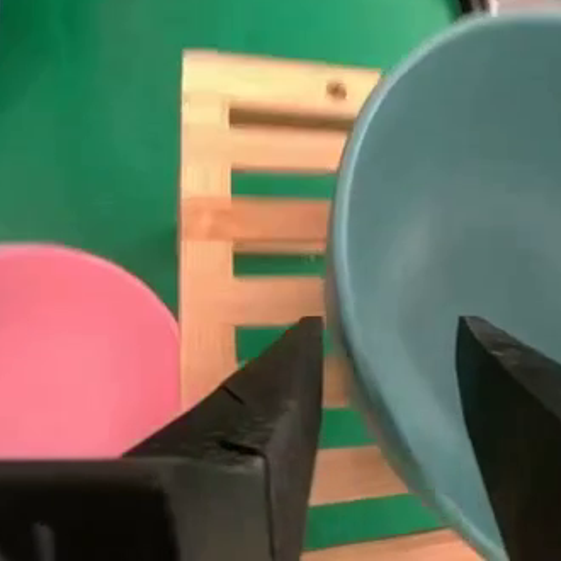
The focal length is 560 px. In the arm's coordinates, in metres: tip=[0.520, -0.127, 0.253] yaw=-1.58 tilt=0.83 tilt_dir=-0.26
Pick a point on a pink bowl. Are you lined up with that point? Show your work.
Pink bowl: at (4, 359)
Where the gripper would land if lowered straight down: (255, 459)
Offset right in the image ≈ -0.134 m
Offset up in the image ≈ 0.040 m
Image right, in the arm's axes = (cos(yaw), sin(yaw)) = (cos(-1.58), sin(-1.58)) = (-0.009, -1.000)
Image up, in the arm's axes = (-sin(yaw), cos(yaw)) = (1.000, -0.009)
Move = offset right × image right + offset up × image up = -0.134 × (-0.009, -1.000) + 0.040 × (1.000, -0.009) = (0.041, 0.134) m
Goal = tip + move = (0.520, -0.127) + (0.041, 0.134) = (0.561, 0.007) m
Distance to move = √(0.041² + 0.134²) = 0.140 m
Lined up (within 0.02 m)? 0.140 ≥ 0.02, so no
